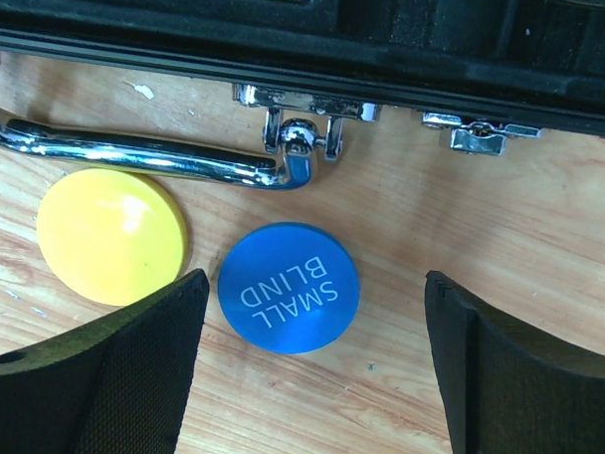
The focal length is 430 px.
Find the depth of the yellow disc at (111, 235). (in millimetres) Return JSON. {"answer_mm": 150}
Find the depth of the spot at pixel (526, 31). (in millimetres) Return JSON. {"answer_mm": 113}
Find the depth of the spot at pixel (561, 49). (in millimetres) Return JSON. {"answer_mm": 118}
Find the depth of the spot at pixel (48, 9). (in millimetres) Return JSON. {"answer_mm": 94}
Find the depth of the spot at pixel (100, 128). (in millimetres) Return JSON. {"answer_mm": 142}
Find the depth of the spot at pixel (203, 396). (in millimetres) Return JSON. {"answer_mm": 175}
